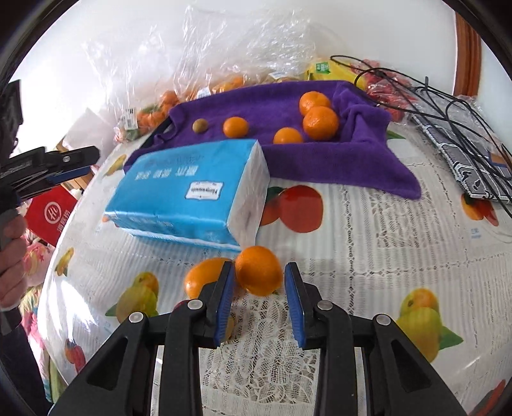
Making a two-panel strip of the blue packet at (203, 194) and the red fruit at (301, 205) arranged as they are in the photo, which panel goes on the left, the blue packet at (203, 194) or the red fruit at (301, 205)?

the blue packet

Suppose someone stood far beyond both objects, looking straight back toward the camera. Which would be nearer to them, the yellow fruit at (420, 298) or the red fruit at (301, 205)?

the red fruit

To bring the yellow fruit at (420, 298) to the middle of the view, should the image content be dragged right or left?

left

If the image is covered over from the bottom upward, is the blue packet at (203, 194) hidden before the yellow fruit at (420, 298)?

no

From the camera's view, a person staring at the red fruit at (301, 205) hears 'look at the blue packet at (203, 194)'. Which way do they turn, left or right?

left

